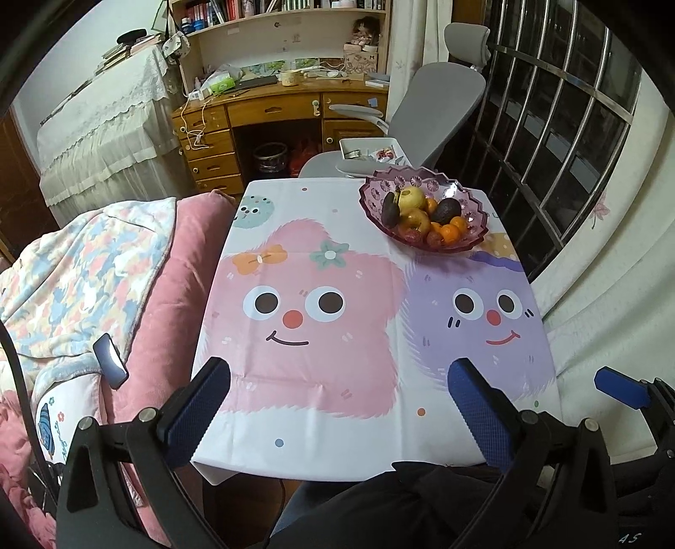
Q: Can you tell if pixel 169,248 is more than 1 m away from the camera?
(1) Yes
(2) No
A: 2
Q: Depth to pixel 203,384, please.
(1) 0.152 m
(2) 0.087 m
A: 2
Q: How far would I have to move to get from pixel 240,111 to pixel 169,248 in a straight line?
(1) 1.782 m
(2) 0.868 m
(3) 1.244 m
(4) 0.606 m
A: 2
